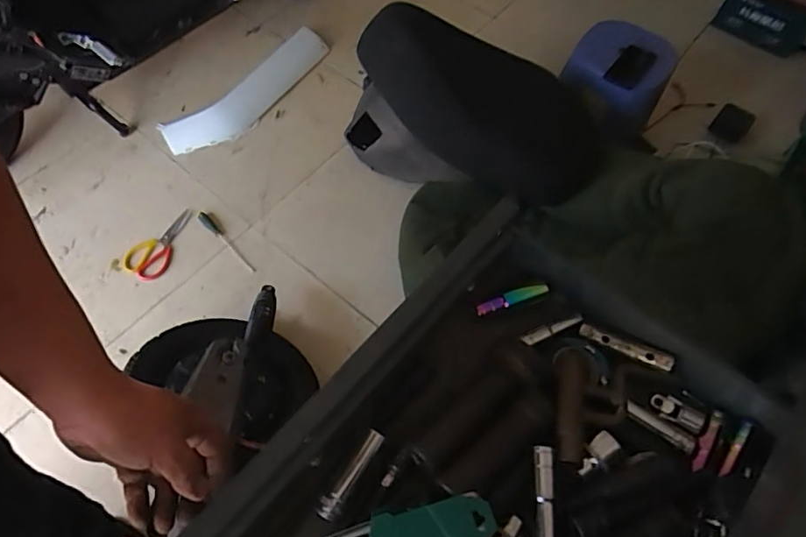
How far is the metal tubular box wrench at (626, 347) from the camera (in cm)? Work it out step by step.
Opposite edges: (578, 330), (674, 366)
True size across the line of sight ≈ 9.9 cm
Size in the image = √((674 - 578)² + (366 - 330)²) = 103 px
Focal length ≈ 540 px
Depth = focal length × true size / size in the image = 540 × 9.9 / 103 = 51.9 cm
